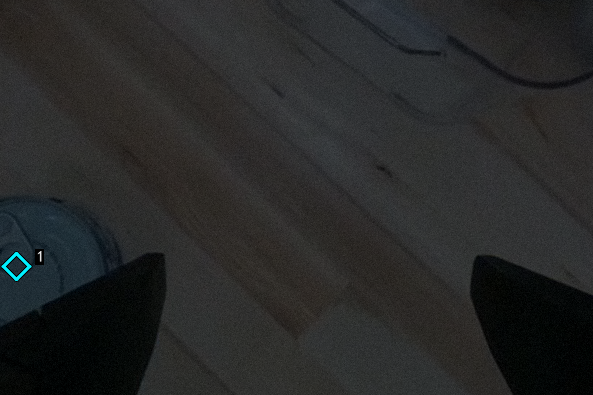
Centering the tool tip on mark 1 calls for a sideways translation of 140 millimeters left.
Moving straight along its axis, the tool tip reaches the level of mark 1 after 110 millimeters.
